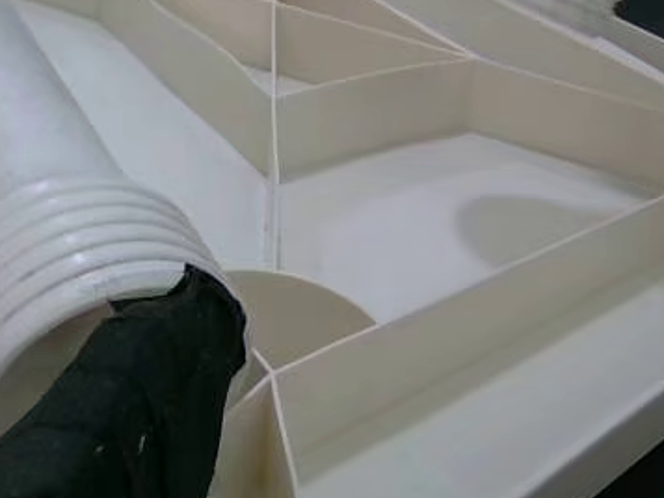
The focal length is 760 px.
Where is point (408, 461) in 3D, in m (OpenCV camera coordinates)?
(0.017, 0.047, 0.170)

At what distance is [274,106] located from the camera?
25.4 centimetres

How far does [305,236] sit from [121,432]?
0.167 meters

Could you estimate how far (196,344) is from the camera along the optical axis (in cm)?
9.1

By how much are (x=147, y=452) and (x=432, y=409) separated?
11.9 centimetres

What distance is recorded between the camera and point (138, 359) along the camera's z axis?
0.253 ft

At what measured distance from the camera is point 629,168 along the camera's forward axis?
28.7 centimetres

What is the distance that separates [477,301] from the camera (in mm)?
185

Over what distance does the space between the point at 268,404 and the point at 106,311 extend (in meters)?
0.041

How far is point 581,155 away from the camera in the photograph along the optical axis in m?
0.295

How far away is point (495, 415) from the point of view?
0.602 feet

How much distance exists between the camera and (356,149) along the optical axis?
27.8cm

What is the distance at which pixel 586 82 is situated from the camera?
1.010ft

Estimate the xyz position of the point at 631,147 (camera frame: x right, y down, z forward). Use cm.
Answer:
(11.7, -3.9, 28.5)

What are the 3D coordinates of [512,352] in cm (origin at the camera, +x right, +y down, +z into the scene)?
(4.9, 2.8, 20.3)

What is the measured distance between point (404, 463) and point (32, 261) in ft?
0.294
